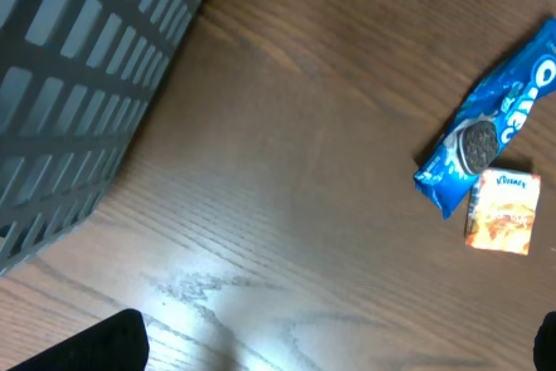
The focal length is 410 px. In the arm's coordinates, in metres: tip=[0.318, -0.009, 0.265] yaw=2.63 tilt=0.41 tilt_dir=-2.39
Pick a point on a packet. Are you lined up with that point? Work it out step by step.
Packet: pixel (539, 71)
Where the gripper would land: (295, 207)
Gap right in the image ~ 0.198 m
Gap up in the image ~ 0.119 m
Image right, in the arm's axes = (cos(yaw), sin(yaw)) = (cos(2.63), sin(2.63)) = (-0.872, 0.490)
Image up, in the arm's axes = (-sin(yaw), cos(yaw)) = (-0.490, -0.872)
Move = gap right * image right + gap up * image up = 0.198 * (-0.872, 0.490) + 0.119 * (-0.490, -0.872) = (-0.231, -0.007) m
Target = tip + move = (0.318, -0.009) + (-0.231, -0.007) = (0.087, -0.016) m
Distance to move = sqrt((-0.231)**2 + (-0.007)**2) = 0.231 m
Lined up (within 0.02 m)? 0.231 >= 0.02, so no
